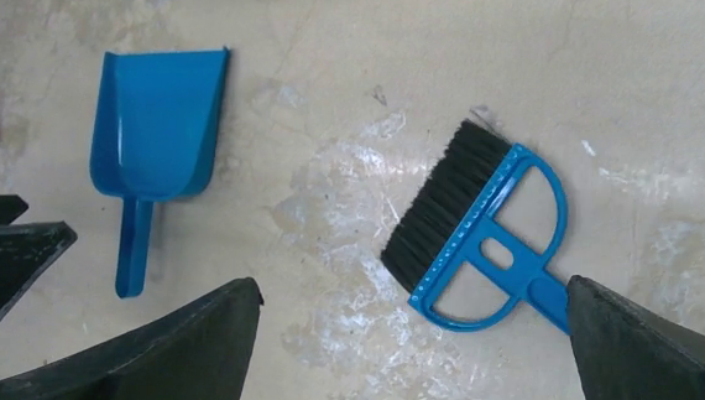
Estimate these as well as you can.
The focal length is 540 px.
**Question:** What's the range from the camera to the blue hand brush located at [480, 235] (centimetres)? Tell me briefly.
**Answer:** Around 28.2cm.

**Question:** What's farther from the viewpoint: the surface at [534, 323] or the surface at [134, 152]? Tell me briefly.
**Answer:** The surface at [134, 152], I'd say.

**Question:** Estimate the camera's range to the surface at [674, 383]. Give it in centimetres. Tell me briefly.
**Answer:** It's about 7.8cm away.

